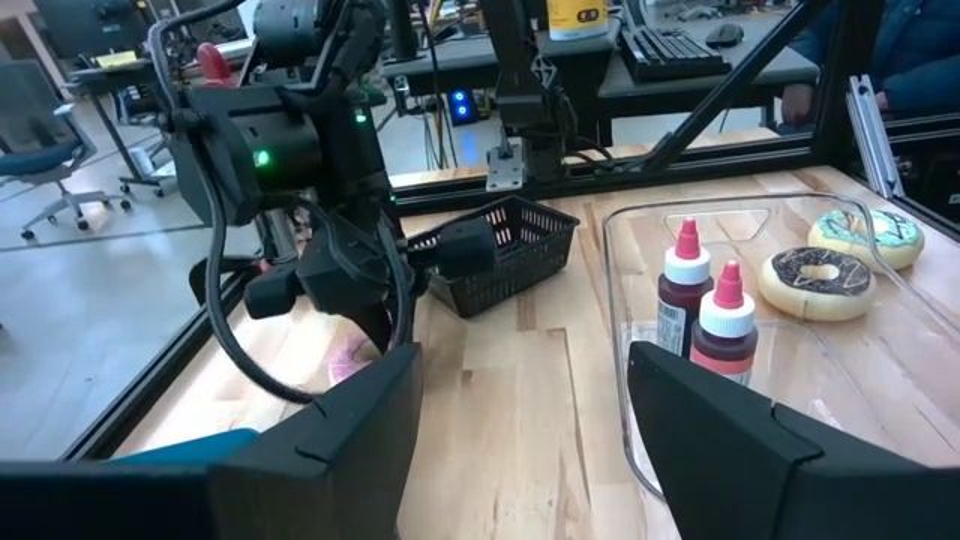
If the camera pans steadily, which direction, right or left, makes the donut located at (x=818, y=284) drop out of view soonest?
left
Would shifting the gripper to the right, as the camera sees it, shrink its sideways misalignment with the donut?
yes
